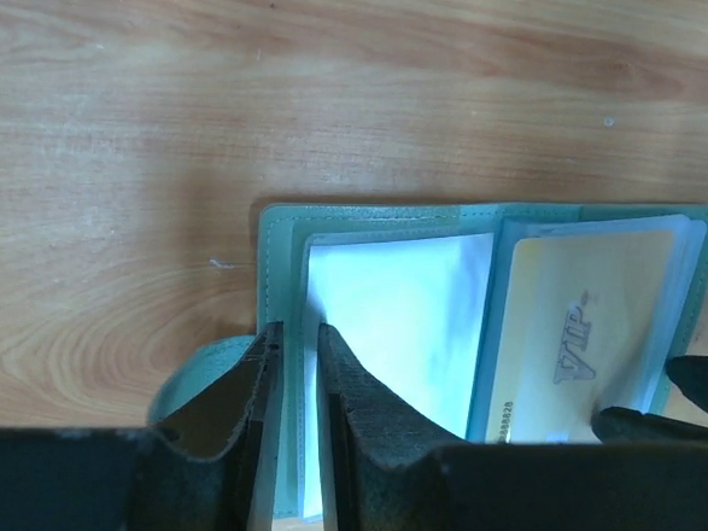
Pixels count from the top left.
> what is distance of point (627, 233) to the camera
I need it in millimetres.
168 mm
> Ranking point (315, 33) and point (450, 394) by distance from the camera, which comes out farther?
Point (450, 394)
> Point (596, 4) vs point (638, 355): is the first one farther from the camera? Return a boolean.
False
> Point (684, 231) is how far from the camera in millimetres?
177 mm
